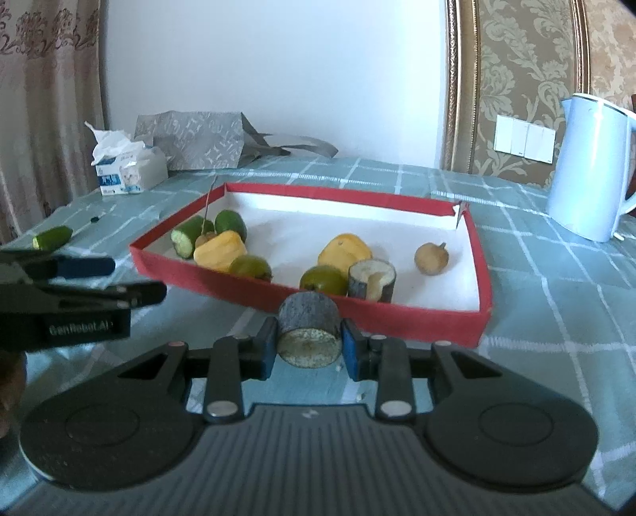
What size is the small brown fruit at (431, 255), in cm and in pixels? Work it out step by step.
Real span ~ 2.9 cm
Edges: (431, 242), (431, 275)
Span in the image = 275 - 242 = 33 px
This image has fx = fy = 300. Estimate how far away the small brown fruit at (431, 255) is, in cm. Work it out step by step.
Distance = focal length * real span / span in the image = 300 * 2.9 / 33 = 26.4 cm
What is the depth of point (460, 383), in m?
0.061
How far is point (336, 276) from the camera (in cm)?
21.5
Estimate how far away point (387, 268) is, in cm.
21.4
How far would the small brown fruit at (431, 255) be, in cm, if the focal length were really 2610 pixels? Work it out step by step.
Distance = focal length * real span / span in the image = 2610 * 2.9 / 33 = 229.4 cm
